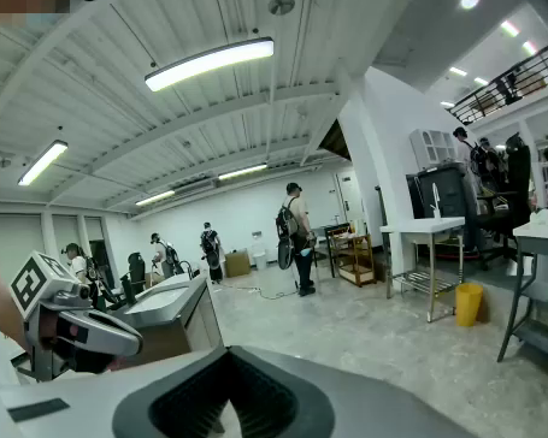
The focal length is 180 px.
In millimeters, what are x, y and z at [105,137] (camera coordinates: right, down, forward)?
(-2466, -1421, 2044)

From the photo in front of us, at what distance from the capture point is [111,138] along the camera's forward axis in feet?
7.01

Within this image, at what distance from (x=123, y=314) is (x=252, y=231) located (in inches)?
151.23

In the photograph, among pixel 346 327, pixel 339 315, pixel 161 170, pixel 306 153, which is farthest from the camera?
pixel 306 153

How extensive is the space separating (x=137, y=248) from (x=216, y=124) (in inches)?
141.50

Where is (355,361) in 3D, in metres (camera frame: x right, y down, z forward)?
(0.700, 1.054, 1.139)

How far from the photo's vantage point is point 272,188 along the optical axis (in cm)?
467.2

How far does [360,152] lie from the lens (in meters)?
2.97

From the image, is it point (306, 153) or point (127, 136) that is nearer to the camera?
point (127, 136)

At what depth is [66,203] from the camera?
8.176ft

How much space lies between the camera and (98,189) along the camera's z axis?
2993mm

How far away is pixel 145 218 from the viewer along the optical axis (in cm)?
400.5

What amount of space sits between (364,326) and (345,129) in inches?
115.69

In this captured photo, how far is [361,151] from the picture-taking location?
2.96m

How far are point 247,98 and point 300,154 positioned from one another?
2454mm

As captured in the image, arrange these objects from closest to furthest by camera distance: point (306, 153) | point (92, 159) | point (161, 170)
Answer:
point (92, 159), point (161, 170), point (306, 153)

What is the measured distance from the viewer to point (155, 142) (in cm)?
248.5

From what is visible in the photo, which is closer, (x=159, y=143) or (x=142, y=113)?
(x=142, y=113)

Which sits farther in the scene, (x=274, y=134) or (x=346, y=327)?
(x=274, y=134)

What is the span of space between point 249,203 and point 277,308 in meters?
2.79

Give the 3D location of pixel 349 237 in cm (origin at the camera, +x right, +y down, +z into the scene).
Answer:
(115.7, 25.5, 277.1)

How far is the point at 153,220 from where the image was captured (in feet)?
13.24

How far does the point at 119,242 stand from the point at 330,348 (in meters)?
5.24
